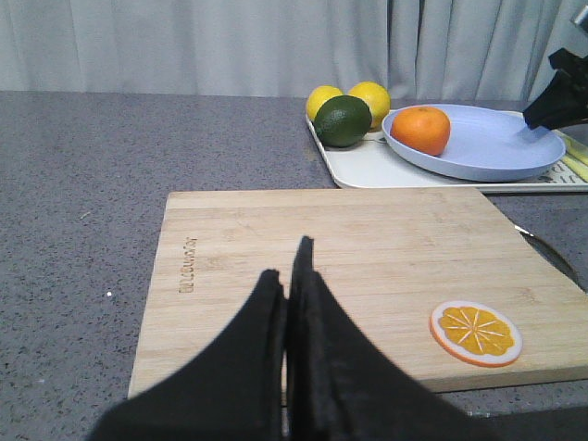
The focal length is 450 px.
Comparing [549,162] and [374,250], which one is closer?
[374,250]

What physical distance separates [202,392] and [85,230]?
0.395 meters

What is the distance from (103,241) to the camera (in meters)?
0.406

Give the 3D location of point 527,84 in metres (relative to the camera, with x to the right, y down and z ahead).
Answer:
(0.447, -0.260, 0.866)

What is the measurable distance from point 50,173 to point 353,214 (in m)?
0.340

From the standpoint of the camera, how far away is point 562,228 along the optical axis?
46.8cm

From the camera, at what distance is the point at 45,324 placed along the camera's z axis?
0.320 meters

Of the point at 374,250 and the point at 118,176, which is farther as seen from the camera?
the point at 118,176

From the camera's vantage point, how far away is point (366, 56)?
0.788m

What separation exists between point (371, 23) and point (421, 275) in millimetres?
537

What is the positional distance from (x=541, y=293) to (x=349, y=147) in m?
0.328

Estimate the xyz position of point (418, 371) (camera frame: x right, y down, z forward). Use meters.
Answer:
(0.076, 0.092, 0.283)

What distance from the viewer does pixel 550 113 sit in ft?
1.918

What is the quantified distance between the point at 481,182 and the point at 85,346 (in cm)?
44.1

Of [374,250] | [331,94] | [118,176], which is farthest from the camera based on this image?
[331,94]

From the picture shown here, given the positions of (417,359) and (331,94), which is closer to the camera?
(417,359)

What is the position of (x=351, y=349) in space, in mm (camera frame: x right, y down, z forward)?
(10, 23, 82)

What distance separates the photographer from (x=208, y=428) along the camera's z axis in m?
0.057

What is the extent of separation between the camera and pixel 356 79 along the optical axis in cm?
81.4

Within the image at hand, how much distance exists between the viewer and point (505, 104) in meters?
0.850

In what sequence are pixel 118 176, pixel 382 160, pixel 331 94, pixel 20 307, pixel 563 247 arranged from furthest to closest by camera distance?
pixel 331 94 → pixel 382 160 → pixel 118 176 → pixel 563 247 → pixel 20 307

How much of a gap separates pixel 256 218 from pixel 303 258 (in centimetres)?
30.1

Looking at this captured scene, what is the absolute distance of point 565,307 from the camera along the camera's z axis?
0.340m
